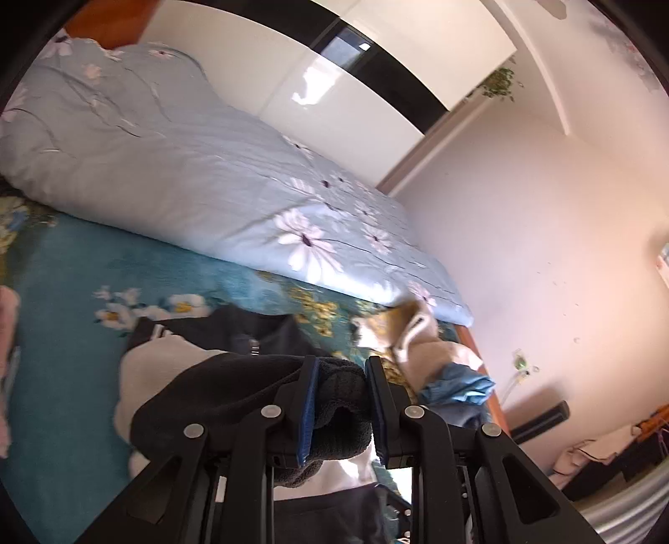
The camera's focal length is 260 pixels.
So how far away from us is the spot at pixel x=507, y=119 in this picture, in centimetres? 208 cm.
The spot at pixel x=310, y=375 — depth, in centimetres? 9 cm.
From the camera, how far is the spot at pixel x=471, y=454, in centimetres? 6 cm.
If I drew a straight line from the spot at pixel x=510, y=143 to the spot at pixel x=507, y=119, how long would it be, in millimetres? 436 mm.
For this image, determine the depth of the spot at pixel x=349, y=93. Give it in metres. 1.28 m.
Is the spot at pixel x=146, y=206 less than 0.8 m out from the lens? Yes.
